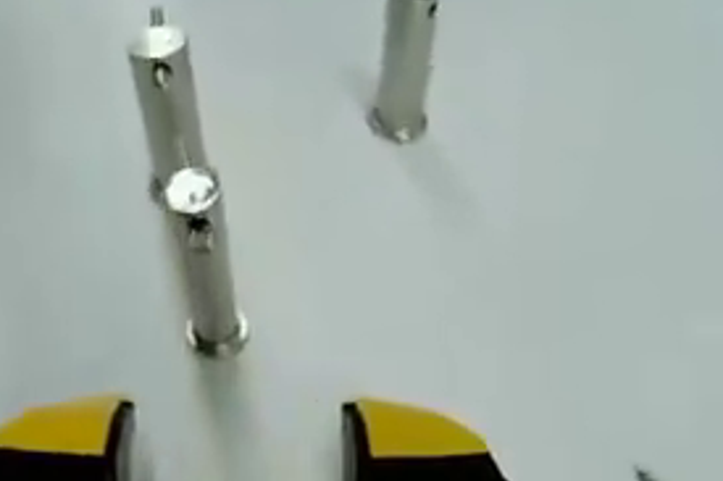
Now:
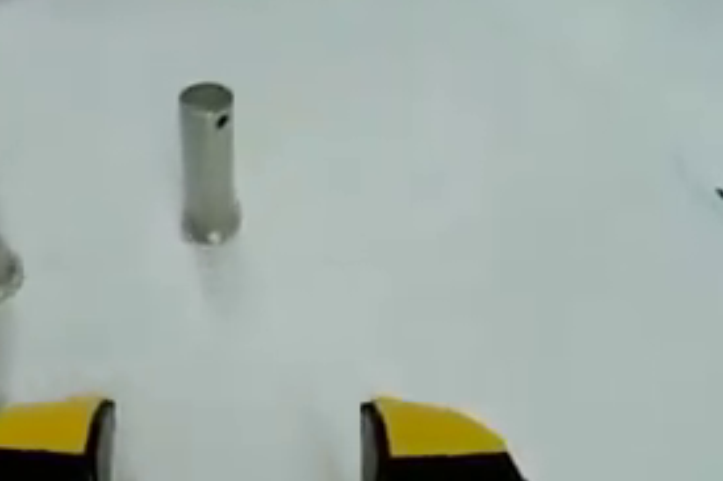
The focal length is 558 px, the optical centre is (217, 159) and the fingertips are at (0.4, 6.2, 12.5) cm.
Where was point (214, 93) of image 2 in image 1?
out of view
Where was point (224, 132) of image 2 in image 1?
[431, 22]
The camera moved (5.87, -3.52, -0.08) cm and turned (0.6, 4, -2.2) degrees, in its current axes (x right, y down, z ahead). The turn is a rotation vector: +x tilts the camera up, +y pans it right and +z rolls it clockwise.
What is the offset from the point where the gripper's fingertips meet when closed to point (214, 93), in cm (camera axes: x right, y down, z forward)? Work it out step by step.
Match in image 1: out of view, so can't triangulate
Depth: about 19.6 cm
Right of the camera = (x - centre x) * depth / focal length = (214 - 217) * 19.6 / 558 = -0.1 cm
Down from the camera = (y - centre y) * depth / focal length = (93 - 159) * 19.6 / 558 = -2.3 cm
From the fingertips = (right, down, depth) - fingertips = (-0.1, -2.3, 19.6) - (0.4, 6.2, 12.5) = (-0.5, -8.5, 7.1) cm
Between the fingers? no
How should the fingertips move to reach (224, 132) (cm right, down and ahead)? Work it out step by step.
Match in image 1: (431, 22)
Lens distortion: too large to triangulate
Depth: about 19.5 cm
Right of the camera = (x - centre x) * depth / focal length = (224 - 217) * 19.5 / 558 = 0.2 cm
Down from the camera = (y - centre y) * depth / focal length = (132 - 159) * 19.5 / 558 = -0.9 cm
From the fingertips = (right, down, depth) - fingertips = (0.2, -0.9, 19.5) - (0.4, 6.2, 12.5) = (-0.2, -7.1, 7.0) cm
Between the fingers? no
